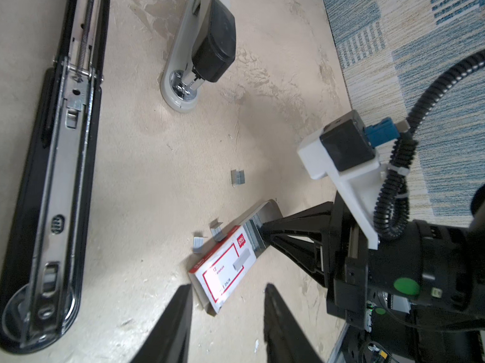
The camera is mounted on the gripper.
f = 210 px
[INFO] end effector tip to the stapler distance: 103 mm
